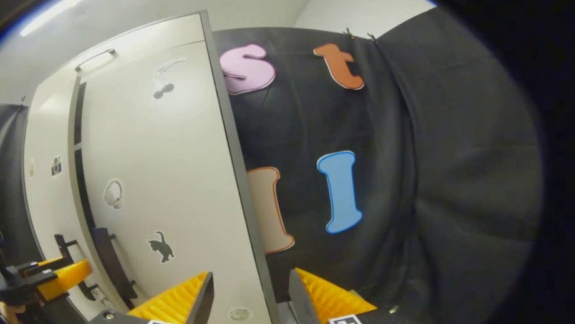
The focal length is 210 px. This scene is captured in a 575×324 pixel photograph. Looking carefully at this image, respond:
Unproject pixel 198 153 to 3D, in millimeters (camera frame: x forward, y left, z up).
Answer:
(261, 124, 16)

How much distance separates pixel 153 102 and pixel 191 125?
0.275 ft

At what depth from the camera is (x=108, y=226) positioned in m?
0.198

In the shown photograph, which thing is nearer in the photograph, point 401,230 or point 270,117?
point 270,117

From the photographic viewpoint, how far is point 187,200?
0.807ft

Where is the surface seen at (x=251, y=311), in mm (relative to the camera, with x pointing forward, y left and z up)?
(247, 48, -288)

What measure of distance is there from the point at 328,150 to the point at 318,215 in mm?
232

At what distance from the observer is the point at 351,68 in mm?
699

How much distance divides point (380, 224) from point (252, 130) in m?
0.588

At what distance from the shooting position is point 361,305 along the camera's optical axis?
0.257 ft

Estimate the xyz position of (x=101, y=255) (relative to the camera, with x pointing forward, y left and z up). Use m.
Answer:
(0.154, 0.252, -0.138)

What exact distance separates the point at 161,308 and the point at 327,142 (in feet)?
2.050

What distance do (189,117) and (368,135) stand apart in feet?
1.954

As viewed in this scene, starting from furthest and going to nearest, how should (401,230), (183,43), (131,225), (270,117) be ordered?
(401,230)
(270,117)
(183,43)
(131,225)

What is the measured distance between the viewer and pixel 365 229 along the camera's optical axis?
647mm

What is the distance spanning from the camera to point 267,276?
10.49 inches

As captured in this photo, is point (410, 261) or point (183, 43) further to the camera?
point (410, 261)

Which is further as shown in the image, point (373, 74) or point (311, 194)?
point (373, 74)

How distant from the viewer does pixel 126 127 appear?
231 mm

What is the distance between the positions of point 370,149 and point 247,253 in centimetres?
57.5

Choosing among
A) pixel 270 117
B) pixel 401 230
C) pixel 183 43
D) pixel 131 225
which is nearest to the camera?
pixel 131 225

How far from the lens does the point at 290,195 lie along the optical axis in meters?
0.598

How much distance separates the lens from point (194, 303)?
75mm
